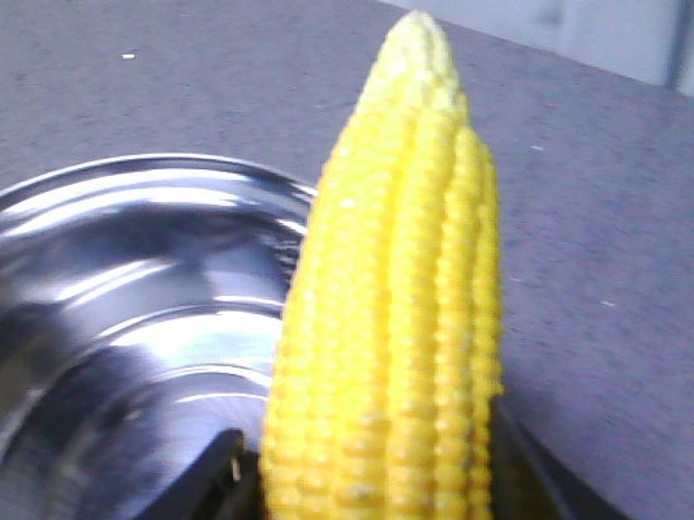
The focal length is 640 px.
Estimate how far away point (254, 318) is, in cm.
30.8
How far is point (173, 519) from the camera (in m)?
0.080
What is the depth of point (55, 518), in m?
0.287
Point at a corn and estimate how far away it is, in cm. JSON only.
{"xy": [374, 463], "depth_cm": 9.2}
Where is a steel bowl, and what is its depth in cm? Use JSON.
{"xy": [116, 287], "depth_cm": 29.5}
